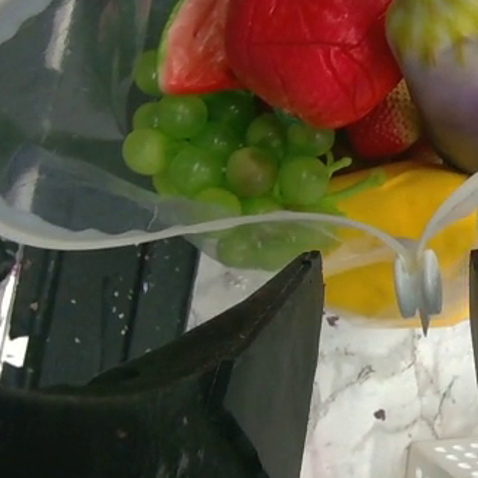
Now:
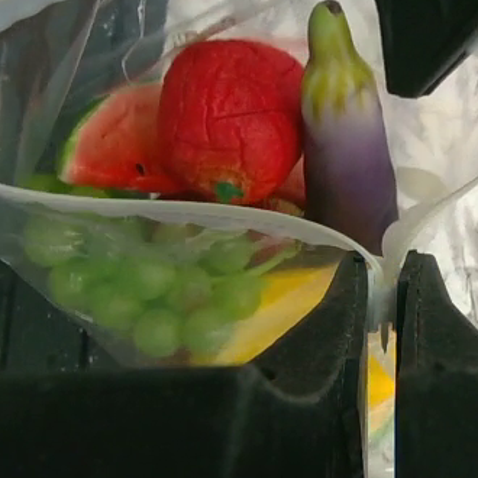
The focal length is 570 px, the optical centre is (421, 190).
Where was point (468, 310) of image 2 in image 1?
out of view
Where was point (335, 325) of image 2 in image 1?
on the gripper
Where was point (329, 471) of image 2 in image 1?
on the gripper
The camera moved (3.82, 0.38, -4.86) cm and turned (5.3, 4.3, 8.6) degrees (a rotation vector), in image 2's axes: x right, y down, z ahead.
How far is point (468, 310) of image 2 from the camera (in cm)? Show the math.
Match in image 1: out of view, so can't triangulate
Depth by eye ~ 51.9 cm
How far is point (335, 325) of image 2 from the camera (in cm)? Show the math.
Match in image 1: it moves with the camera, so can't triangulate
Depth by eye ~ 9.3 cm
